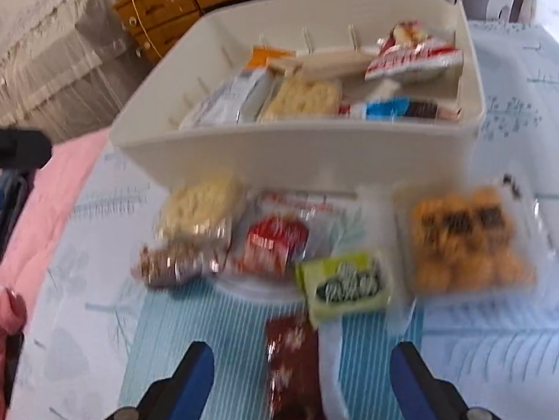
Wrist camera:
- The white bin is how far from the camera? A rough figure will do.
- 23 cm
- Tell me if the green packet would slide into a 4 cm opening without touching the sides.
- no
